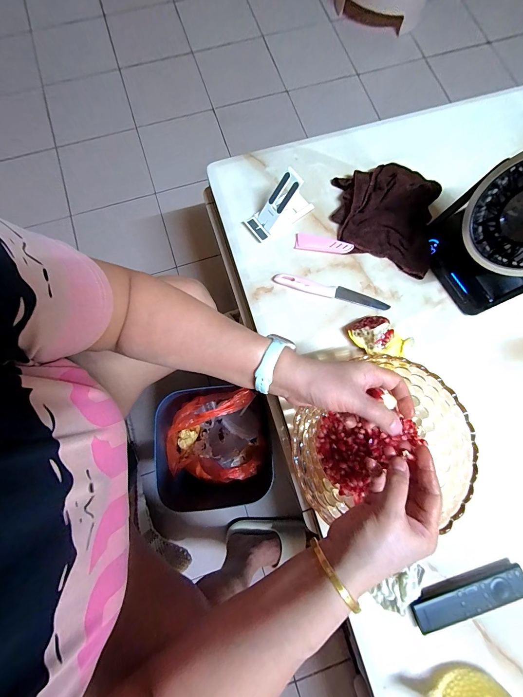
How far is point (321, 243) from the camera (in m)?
0.480
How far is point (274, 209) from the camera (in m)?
0.438
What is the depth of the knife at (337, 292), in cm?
46.6
